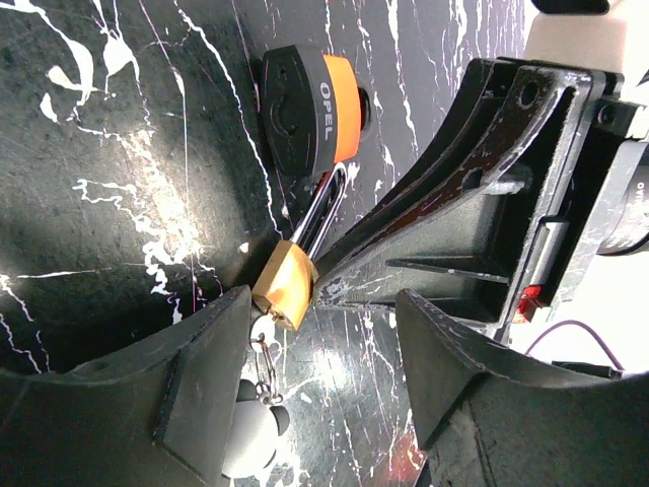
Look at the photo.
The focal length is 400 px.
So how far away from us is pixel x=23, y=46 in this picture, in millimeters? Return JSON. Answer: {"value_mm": 90}
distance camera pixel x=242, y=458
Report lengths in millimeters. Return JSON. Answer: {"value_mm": 133}
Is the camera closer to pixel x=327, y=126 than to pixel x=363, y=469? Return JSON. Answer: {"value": true}
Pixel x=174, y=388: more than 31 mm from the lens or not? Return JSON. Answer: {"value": true}
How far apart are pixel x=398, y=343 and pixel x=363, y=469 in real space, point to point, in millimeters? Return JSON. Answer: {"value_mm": 85}
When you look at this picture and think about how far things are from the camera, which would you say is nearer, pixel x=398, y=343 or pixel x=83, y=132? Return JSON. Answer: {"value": "pixel x=83, y=132"}
